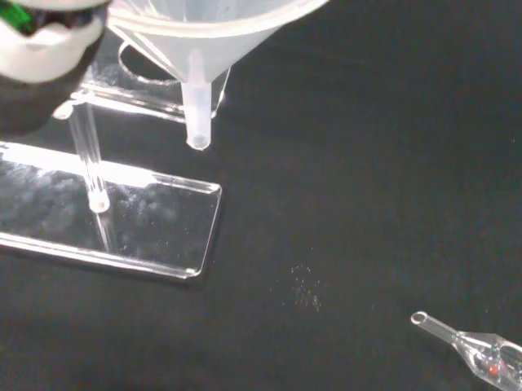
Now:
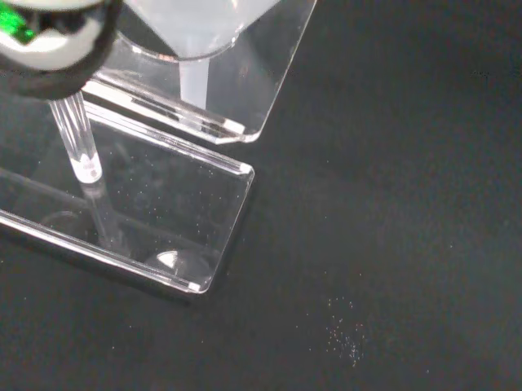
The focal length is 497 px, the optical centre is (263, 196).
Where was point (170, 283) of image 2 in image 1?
[172, 274]
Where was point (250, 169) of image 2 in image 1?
[218, 187]
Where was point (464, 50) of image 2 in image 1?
[363, 86]
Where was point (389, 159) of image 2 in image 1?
[320, 167]
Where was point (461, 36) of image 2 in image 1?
[359, 77]
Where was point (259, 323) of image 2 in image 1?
[242, 291]
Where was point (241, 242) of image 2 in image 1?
[219, 238]
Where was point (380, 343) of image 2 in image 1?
[334, 292]
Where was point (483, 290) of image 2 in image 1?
[404, 246]
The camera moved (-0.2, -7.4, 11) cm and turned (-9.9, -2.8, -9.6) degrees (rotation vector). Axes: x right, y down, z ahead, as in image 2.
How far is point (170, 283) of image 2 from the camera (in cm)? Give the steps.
Match in image 1: (172, 274)
Lens distortion: small
With the camera's turn undone = (172, 274) rotated by (9.9, 2.8, 9.6) degrees = (193, 174)
Disparity in y = 174 − 283 = -109 px
Pixels from centre = 174 − 196 = -22 px
Depth = (focal length × move down − pixels from centre × move ahead) ÷ disparity = (497 × (-7.4) − (-22) × 11) ÷ (-109) = (-3677.8 − (-242)) ÷ (-109) = -3435.8 ÷ (-109) = 31.5 cm
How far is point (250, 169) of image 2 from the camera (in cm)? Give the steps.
Match in image 1: (218, 187)
Lens distortion: small
With the camera's turn undone = (218, 187) rotated by (9.9, 2.8, 9.6) degrees = (251, 95)
Disparity in y = 95 − 169 = -74 px
Pixels from centre = 95 − 196 = -101 px
Depth = (focal length × move down − pixels from centre × move ahead) ÷ disparity = (497 × (-7.4) − (-101) × 11) ÷ (-74) = (-3677.8 − (-1111)) ÷ (-74) = -2566.8 ÷ (-74) = 34.7 cm
